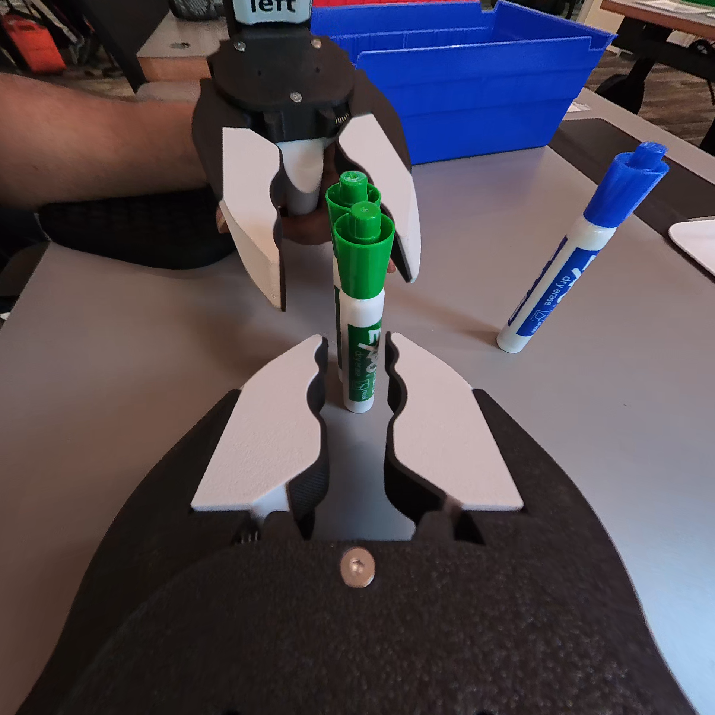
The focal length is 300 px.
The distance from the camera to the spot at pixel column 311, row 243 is 8.7 inches.
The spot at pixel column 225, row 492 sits 2.6 inches from the camera.
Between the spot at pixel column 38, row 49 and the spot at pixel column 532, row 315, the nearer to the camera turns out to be the spot at pixel column 532, row 315.
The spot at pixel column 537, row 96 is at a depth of 13.1 inches.
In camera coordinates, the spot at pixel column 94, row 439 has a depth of 6.7 inches.
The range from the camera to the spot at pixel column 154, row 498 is 2.5 inches.
